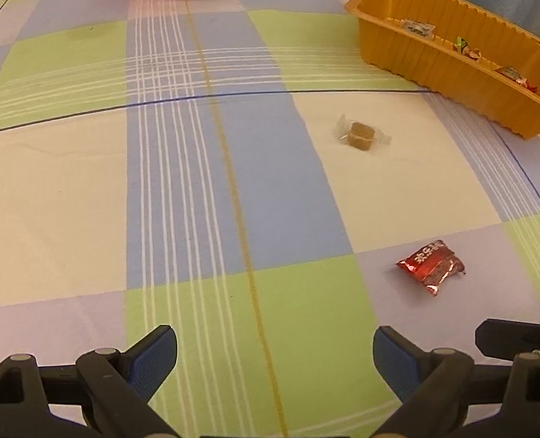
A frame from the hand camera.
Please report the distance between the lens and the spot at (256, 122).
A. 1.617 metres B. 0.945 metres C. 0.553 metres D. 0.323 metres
D
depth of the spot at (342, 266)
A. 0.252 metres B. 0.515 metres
A
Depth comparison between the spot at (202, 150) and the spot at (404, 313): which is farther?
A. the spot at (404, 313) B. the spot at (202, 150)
B
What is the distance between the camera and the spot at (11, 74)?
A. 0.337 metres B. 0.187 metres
A
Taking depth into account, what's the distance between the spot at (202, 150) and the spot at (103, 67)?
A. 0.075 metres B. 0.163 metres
B
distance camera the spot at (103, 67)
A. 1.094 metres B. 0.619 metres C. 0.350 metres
C
